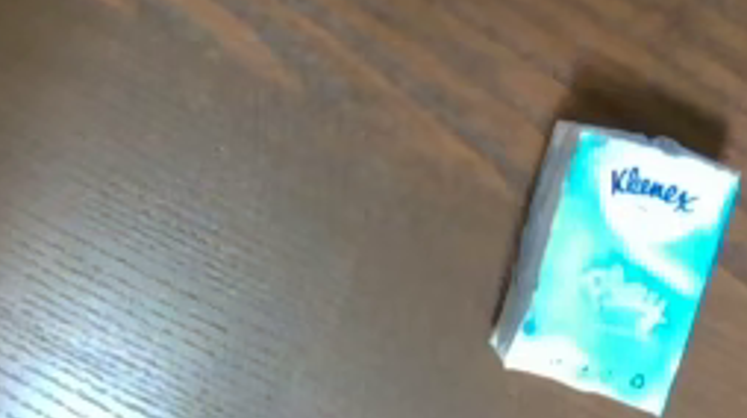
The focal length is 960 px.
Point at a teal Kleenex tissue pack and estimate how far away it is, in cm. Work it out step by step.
Location: (633, 198)
Endpoints: (573, 387), (652, 140)
Apparent span = sqrt((652 - 573)^2 + (387 - 140)^2) = 259 px
Physical span ≈ 7.4 cm
Depth = focal length * physical span / apparent span = 960 * 7.4 / 259 = 27.4 cm
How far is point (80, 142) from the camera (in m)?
0.31
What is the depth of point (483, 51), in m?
0.30
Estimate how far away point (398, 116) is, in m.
0.30
